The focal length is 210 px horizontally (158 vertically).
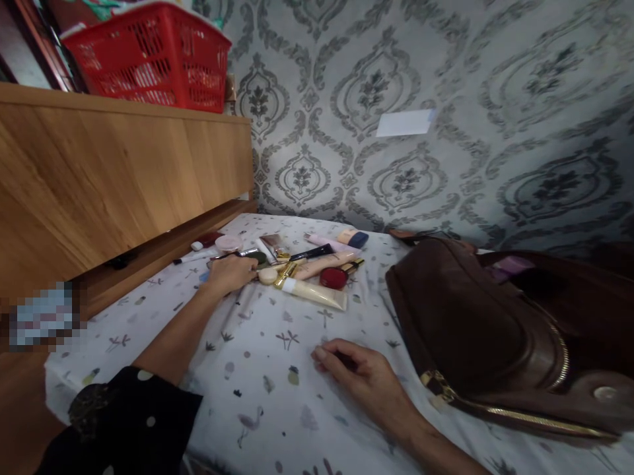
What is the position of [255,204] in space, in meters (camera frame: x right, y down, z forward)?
(-0.276, -0.200, 0.906)

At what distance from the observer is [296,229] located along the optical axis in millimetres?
689

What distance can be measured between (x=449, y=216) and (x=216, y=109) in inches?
35.46

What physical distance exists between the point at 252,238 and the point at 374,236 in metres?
0.378

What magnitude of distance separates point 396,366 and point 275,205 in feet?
2.549

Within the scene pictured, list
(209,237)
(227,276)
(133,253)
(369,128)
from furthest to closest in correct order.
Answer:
(369,128), (209,237), (133,253), (227,276)

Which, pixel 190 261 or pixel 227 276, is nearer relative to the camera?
pixel 227 276

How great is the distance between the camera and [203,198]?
1.798 feet

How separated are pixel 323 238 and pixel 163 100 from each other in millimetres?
618

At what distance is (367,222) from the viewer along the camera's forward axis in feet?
3.112

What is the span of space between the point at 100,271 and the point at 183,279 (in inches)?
6.90

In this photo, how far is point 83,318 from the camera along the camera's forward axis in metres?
0.251

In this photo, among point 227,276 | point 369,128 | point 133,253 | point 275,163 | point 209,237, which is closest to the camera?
point 227,276

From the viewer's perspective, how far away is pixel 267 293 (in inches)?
16.40

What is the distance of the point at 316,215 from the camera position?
3.049ft

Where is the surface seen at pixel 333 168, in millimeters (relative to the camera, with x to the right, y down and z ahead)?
(51, -335, 809)

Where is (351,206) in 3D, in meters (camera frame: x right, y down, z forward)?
(0.123, -0.164, 0.901)

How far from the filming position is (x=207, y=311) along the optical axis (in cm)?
27.9

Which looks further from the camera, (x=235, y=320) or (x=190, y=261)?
(x=190, y=261)

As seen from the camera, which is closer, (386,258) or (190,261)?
(190,261)

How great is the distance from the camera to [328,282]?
0.458 metres

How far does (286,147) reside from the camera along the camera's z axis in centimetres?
76.9

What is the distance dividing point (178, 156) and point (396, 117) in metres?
0.644
